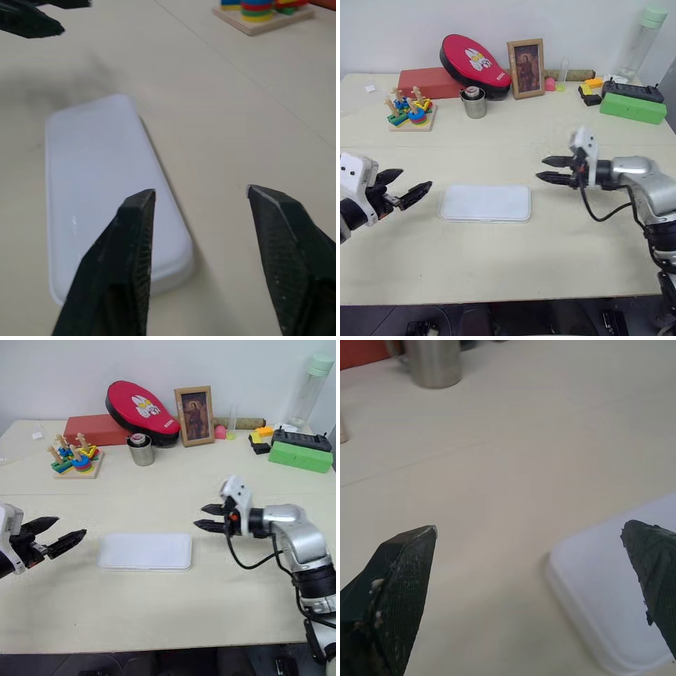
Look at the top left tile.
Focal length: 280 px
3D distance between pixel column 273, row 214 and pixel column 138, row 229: 0.038 metres
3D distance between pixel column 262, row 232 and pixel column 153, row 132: 0.216 metres
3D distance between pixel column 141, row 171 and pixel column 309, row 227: 0.186 metres
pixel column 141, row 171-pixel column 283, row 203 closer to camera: pixel column 283, row 203
